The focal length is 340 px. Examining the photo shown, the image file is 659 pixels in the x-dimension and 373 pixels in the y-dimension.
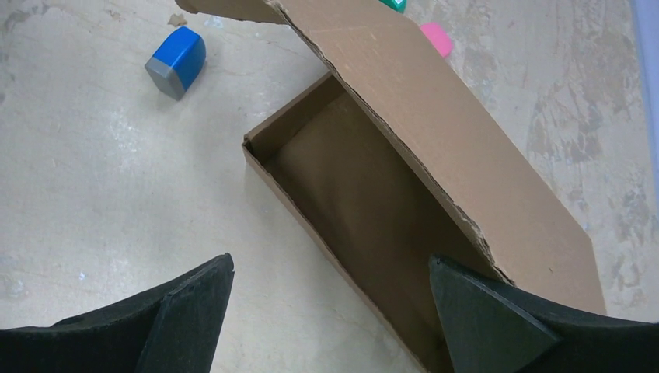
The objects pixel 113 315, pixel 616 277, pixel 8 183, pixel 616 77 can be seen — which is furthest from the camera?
pixel 616 77

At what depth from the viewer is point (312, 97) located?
0.287m

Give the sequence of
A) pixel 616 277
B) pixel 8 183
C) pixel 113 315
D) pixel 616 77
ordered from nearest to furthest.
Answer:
pixel 113 315
pixel 8 183
pixel 616 277
pixel 616 77

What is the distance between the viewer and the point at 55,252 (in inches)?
10.57

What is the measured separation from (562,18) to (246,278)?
1.578 ft

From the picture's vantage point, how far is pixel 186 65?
28.3 centimetres

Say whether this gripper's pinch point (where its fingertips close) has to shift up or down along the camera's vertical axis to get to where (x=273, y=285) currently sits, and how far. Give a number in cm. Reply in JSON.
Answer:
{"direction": "down", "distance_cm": 5.7}

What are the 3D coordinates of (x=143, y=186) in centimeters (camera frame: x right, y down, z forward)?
(-16.6, -0.4, 29.0)

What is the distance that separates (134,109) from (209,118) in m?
0.064

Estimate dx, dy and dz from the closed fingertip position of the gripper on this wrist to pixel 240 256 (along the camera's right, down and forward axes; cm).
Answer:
(-8.2, 3.1, 14.9)

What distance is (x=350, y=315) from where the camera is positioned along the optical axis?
1.012ft

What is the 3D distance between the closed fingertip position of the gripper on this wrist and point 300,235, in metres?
0.166

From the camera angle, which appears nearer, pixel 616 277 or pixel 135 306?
pixel 135 306

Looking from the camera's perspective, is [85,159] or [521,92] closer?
[85,159]

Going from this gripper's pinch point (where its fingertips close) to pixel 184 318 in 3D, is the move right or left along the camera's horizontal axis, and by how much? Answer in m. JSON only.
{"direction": "left", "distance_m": 0.042}

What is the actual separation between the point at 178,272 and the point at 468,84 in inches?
13.71

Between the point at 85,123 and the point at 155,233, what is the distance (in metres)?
0.114

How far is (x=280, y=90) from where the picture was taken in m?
0.328

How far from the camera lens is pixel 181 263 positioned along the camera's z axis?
0.286 m

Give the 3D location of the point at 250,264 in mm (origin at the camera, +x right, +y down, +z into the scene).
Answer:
(-75, 65, 298)

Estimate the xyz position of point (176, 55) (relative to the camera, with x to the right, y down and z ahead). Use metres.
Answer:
(-0.128, -0.109, 0.269)

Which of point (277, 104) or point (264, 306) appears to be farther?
point (277, 104)

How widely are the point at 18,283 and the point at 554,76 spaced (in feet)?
1.865

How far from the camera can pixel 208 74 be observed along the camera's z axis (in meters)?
0.316

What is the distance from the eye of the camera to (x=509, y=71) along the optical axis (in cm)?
38.7

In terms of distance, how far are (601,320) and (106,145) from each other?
341 mm

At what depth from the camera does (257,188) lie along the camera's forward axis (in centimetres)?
30.9
